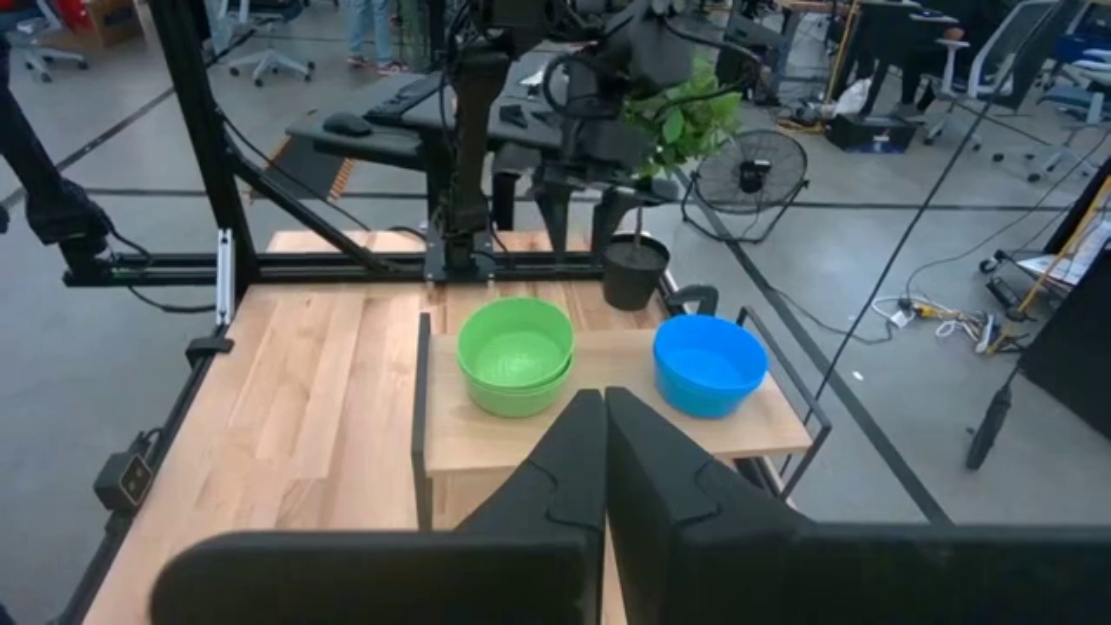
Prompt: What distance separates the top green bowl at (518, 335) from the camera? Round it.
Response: approximately 25in

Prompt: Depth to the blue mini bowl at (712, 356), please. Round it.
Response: approximately 25in

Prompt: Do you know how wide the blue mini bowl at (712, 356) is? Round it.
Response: approximately 4in

